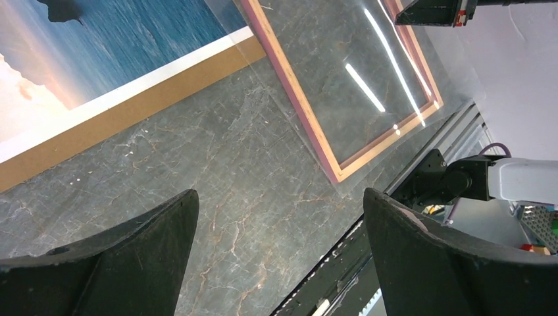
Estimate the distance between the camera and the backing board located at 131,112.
About 343 mm.

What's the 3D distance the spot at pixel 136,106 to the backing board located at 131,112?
Straight line: 8 mm.

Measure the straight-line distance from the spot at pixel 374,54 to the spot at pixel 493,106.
I'd say 352 mm.

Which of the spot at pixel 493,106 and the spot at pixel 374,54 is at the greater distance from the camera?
Farther: the spot at pixel 493,106

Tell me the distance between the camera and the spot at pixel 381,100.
Estimated at 545 mm.

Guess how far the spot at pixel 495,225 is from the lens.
673 mm or so.

